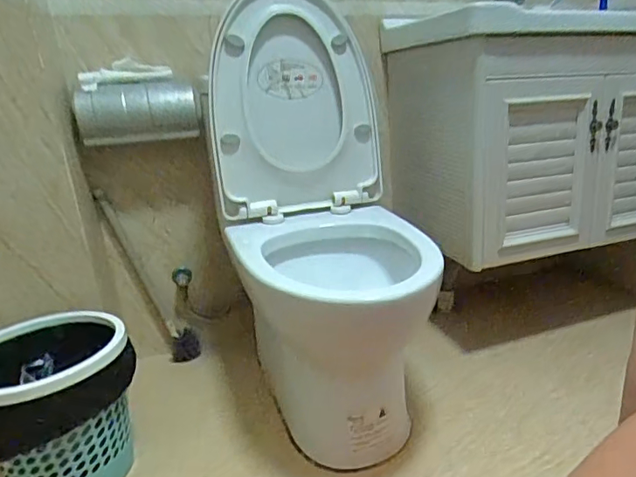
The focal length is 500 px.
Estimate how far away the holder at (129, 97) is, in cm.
106.2
